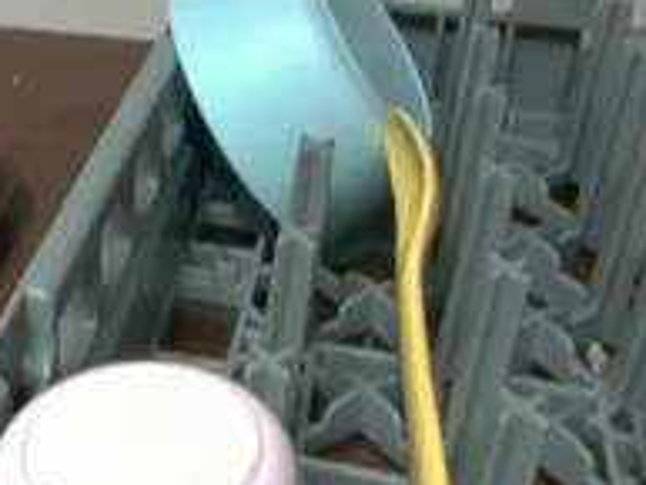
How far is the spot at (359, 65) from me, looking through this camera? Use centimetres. around 37.0 centimetres
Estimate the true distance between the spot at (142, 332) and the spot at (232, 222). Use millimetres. around 101 millimetres
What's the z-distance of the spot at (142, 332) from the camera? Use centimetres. around 34.2 centimetres
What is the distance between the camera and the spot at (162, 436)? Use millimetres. around 200 millimetres
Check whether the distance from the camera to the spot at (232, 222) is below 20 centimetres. no
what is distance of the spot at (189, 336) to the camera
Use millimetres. around 387 millimetres
